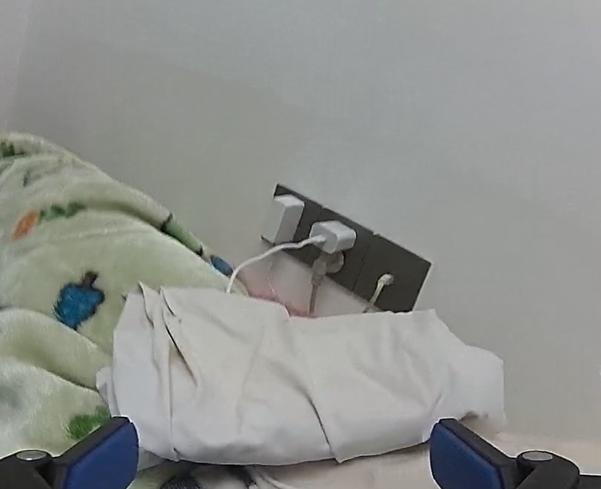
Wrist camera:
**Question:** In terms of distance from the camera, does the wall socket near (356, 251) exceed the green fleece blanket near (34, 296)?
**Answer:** yes

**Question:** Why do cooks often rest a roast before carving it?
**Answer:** Resting helps the meat keep more of its juices when it is cut.

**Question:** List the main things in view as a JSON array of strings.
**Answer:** ["white cloth", "pale green patterned blanket", "dark socket panel", "white plugs", "white cable", "gripper fingers", "wall"]

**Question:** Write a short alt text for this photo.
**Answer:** A folded white cloth lies between two gripper fingers, beside a patterned fleece blanket and a wall with plugs in it.

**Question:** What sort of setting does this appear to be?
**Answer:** It is indoors, next to a plain pale wall with a soft blanket in front of it.

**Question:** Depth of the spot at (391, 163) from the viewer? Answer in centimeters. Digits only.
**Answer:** 70.7

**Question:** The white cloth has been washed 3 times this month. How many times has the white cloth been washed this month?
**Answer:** 3 times

